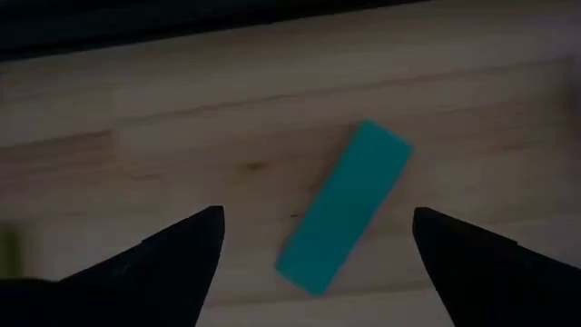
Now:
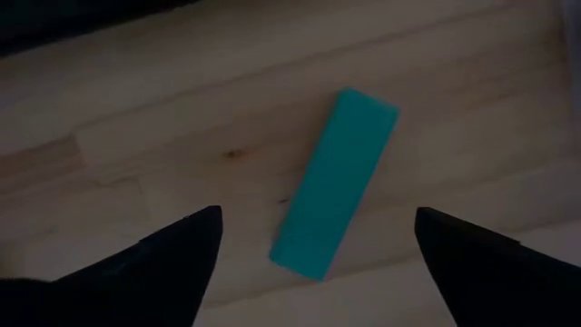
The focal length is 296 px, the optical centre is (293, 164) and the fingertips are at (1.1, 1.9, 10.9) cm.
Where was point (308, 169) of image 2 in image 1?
[323, 189]
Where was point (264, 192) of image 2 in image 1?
[277, 205]
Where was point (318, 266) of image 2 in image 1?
[320, 280]
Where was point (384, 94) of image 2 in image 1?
[401, 130]
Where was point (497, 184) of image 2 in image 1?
[500, 228]
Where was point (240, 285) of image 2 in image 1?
[242, 291]
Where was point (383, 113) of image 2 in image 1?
[399, 146]
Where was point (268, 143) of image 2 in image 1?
[287, 160]
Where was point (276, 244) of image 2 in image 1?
[283, 255]
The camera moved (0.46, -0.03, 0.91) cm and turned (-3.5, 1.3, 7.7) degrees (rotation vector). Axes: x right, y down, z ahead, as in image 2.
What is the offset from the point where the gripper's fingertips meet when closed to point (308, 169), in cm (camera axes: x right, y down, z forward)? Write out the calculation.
Match in image 1: (323, 189)
Lens distortion: small
Corrected for the turn = (323, 189) rotated by (3.5, -1.3, -7.7) degrees = (318, 167)
Disparity in x = 318 - 308 = 10 px
Pixels from centre = 318 - 293 = 25 px
Depth = (focal length * move right - pixels from centre * move ahead) / disparity = (296 * 0.46 - 25 * 0.91) / 10 = (136.16 - 22.75) / 10 = 113.41 / 10 = 11.3 cm
Right of the camera = (x - centre x) * depth / focal length = (308 - 293) * 11.3 / 296 = 0.6 cm
Down from the camera = (y - centre y) * depth / focal length = (169 - 164) * 11.3 / 296 = 0.2 cm
Offset = (right, down, depth) - fingertips = (0.6, 0.2, 11.3) - (1.1, 1.9, 10.9) = (-0.5, -1.7, 0.4) cm
Is that point where the fingertips would close? maybe
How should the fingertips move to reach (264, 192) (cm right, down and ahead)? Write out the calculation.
Match in image 1: (277, 205)
Lens distortion: small
Corrected for the turn = (277, 205) rotated by (3.5, -1.3, -7.7) degrees = (275, 189)
Disparity in x = 275 - 264 = 11 px
Pixels from centre = 275 - 293 = -18 px
Depth = (focal length * move right - pixels from centre * move ahead) / disparity = (296 * 0.46 - (-18) * 0.91) / 11 = (136.16 - (-16.38)) / 11 = 152.54 / 11 = 13.9 cm
Right of the camera = (x - centre x) * depth / focal length = (264 - 293) * 13.9 / 296 = -1.4 cm
Down from the camera = (y - centre y) * depth / focal length = (192 - 164) * 13.9 / 296 = 1.3 cm
Offset = (right, down, depth) - fingertips = (-1.4, 1.3, 13.9) - (1.1, 1.9, 10.9) = (-2.5, -0.6, 3.0) cm
Is that point where the fingertips would close? no
